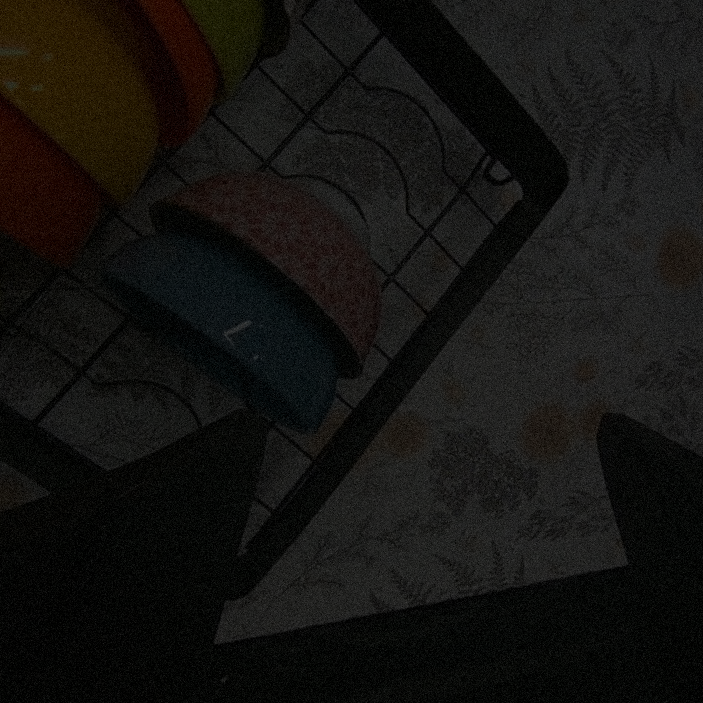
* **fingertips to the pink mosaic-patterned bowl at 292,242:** 10.6 centimetres
